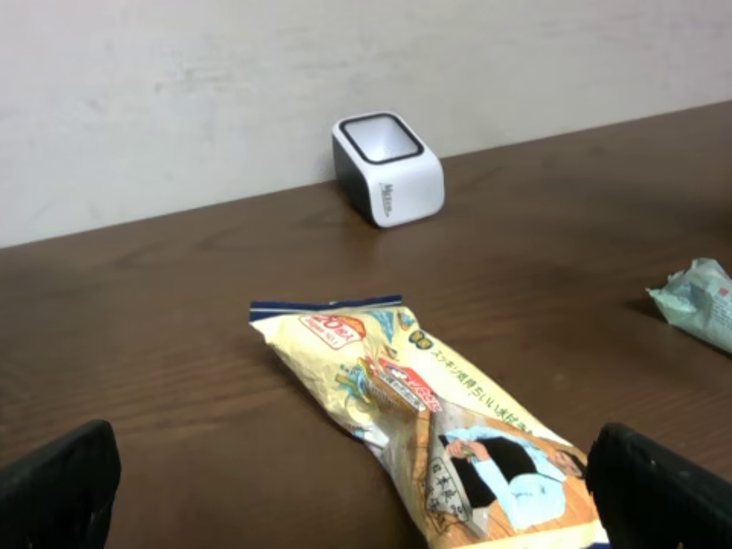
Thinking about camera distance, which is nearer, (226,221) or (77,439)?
(77,439)

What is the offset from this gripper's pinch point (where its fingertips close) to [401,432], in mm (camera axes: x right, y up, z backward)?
(21, -42, -144)

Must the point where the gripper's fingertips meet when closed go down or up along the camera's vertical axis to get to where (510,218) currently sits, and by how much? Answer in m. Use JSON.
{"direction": "up", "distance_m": 0.093}

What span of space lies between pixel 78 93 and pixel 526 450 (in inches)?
20.37

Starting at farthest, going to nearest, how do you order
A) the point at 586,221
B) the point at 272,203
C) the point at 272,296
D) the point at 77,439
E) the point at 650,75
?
the point at 650,75, the point at 272,203, the point at 586,221, the point at 272,296, the point at 77,439

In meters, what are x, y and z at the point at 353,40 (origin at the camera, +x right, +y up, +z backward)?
(-0.015, 0.268, -0.565)

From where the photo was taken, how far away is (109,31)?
0.47 metres

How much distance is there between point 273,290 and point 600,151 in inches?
19.84

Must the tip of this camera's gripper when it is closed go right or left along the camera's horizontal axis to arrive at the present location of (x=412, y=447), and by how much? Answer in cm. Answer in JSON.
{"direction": "right", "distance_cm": 2.4}

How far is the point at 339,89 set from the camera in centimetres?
58.6

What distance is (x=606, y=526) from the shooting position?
0.296 ft

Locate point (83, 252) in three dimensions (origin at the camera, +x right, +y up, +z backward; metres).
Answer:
(-0.297, 0.023, -0.508)

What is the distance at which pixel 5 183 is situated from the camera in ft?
1.63

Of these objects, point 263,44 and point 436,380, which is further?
point 263,44

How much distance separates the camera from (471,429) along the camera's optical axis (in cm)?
22.3

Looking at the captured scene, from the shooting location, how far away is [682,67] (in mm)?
777

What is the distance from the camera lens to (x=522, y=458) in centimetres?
21.6

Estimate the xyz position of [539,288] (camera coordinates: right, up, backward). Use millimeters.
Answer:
(145, -12, -420)

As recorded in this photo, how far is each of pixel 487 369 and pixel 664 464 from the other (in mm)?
273

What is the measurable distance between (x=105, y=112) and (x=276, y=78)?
7.25 inches

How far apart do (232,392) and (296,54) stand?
391 mm

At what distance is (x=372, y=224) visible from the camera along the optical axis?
52.9 centimetres

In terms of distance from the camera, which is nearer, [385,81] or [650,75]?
[385,81]

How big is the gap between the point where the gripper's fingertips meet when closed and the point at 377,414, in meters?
0.18

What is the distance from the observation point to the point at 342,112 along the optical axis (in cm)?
60.0

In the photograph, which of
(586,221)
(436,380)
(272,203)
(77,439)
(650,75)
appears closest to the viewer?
(77,439)

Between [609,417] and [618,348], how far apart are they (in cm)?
6.8
